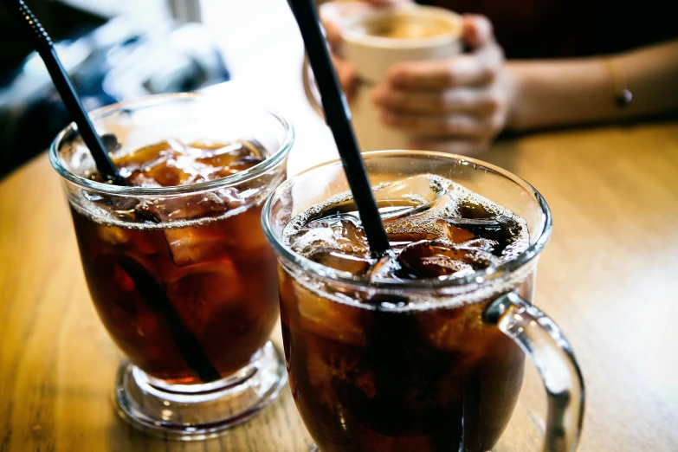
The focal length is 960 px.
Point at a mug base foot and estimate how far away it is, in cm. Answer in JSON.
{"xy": [198, 398], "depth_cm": 40.4}
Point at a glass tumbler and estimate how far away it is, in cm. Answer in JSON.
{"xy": [182, 265], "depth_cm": 36.6}
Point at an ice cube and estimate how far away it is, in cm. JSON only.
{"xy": [442, 260], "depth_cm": 32.6}
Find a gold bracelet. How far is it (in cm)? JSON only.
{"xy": [618, 84], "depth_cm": 67.6}
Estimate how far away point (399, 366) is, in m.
0.313
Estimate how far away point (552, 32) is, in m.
0.787
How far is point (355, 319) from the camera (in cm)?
31.1
